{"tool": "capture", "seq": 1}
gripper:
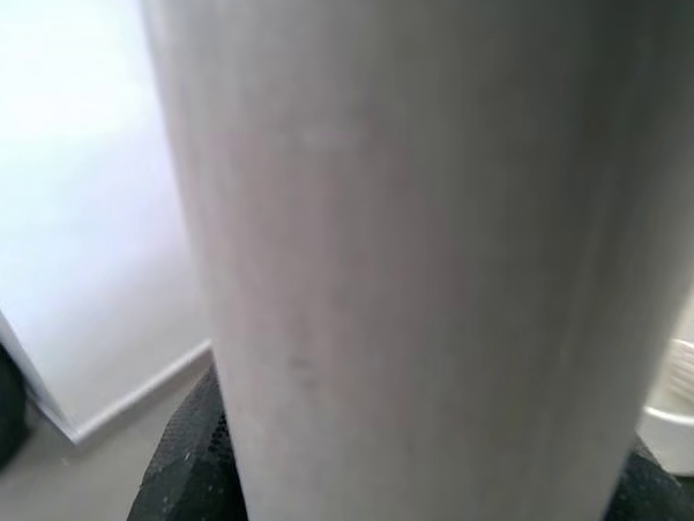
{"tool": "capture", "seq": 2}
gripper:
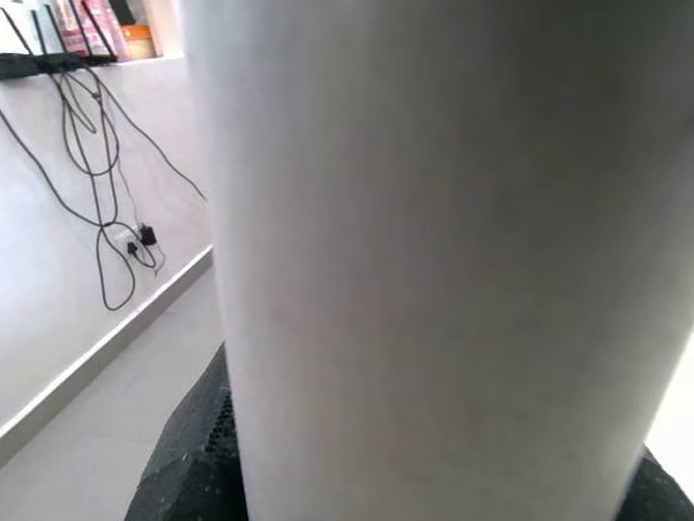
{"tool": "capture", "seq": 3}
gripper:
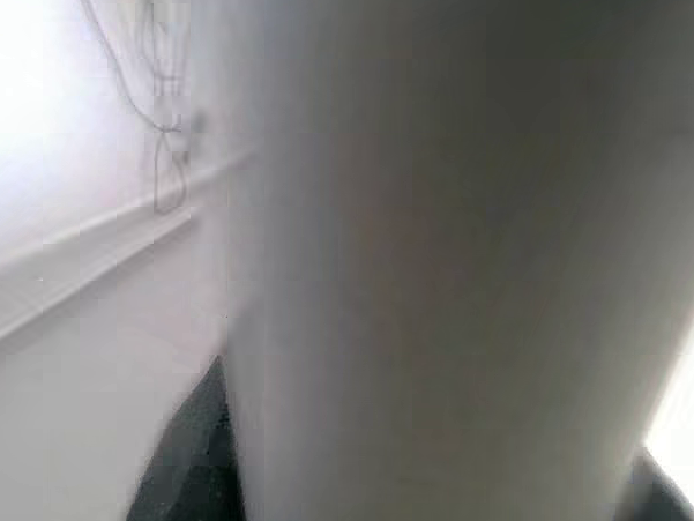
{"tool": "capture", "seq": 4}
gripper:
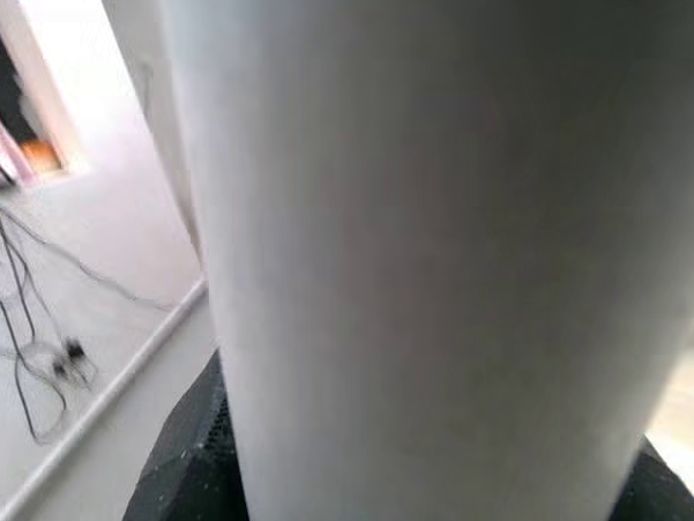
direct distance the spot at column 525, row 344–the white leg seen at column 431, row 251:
15 millimetres
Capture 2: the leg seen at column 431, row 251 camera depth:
49 millimetres
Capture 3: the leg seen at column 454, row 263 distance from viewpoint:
46 millimetres
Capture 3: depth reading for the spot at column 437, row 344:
47 millimetres
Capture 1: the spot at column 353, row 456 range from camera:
58 millimetres
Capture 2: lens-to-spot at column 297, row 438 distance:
61 millimetres
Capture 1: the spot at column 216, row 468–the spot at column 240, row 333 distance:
19 millimetres
